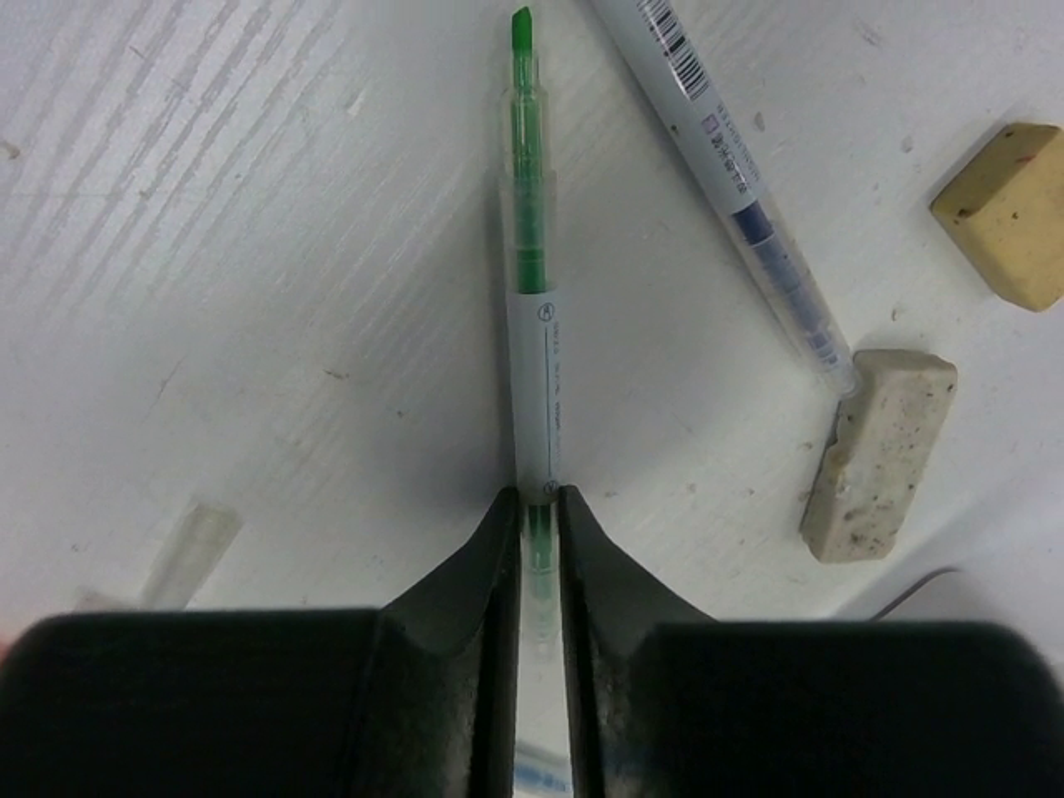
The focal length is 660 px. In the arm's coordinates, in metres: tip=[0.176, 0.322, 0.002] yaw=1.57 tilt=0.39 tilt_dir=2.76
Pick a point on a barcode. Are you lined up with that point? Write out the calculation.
Barcode: pixel (675, 49)
Where the gripper would land: (538, 485)
Offset right in the image ≈ 0.022 m
Offset up in the image ≈ 0.088 m
Image right, in the arm's axes = (cos(yaw), sin(yaw)) = (cos(1.57), sin(1.57)) = (0.001, 1.000)
Image up, in the arm's axes = (-sin(yaw), cos(yaw)) = (-1.000, 0.001)
Move = offset right * image right + offset up * image up = 0.022 * (0.001, 1.000) + 0.088 * (-1.000, 0.001) = (-0.088, 0.022) m
Target = tip + move = (0.176, 0.322) + (-0.088, 0.022) = (0.088, 0.344) m
Distance to move = sqrt((-0.088)^2 + 0.022^2) = 0.091 m
Lined up (within 0.02 m)? 0.091 >= 0.02, so no
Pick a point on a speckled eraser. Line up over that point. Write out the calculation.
Speckled eraser: pixel (881, 449)
Where the gripper would land: (538, 485)
Offset right in the image ≈ 0.077 m
Offset up in the image ≈ 0.009 m
Image right, in the arm's axes = (cos(yaw), sin(yaw)) = (cos(1.57), sin(1.57)) = (0.001, 1.000)
Image up, in the arm's axes = (-sin(yaw), cos(yaw)) = (-1.000, 0.001)
Move = offset right * image right + offset up * image up = 0.077 * (0.001, 1.000) + 0.009 * (-1.000, 0.001) = (-0.009, 0.077) m
Target = tip + move = (0.176, 0.322) + (-0.009, 0.077) = (0.167, 0.399) m
Distance to move = sqrt((-0.009)^2 + 0.077^2) = 0.078 m
Lined up before the move (within 0.02 m)? 0.078 >= 0.02, so no
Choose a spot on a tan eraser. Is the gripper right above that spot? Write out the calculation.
Tan eraser: pixel (1006, 216)
Where the gripper would land: (538, 485)
Offset right in the image ≈ 0.089 m
Offset up in the image ≈ 0.061 m
Image right, in the arm's axes = (cos(yaw), sin(yaw)) = (cos(1.57), sin(1.57)) = (0.001, 1.000)
Image up, in the arm's axes = (-sin(yaw), cos(yaw)) = (-1.000, 0.001)
Move = offset right * image right + offset up * image up = 0.089 * (0.001, 1.000) + 0.061 * (-1.000, 0.001) = (-0.061, 0.089) m
Target = tip + move = (0.176, 0.322) + (-0.061, 0.089) = (0.115, 0.411) m
Distance to move = sqrt((-0.061)^2 + 0.089^2) = 0.108 m
Lined up (within 0.02 m)? 0.108 >= 0.02, so no
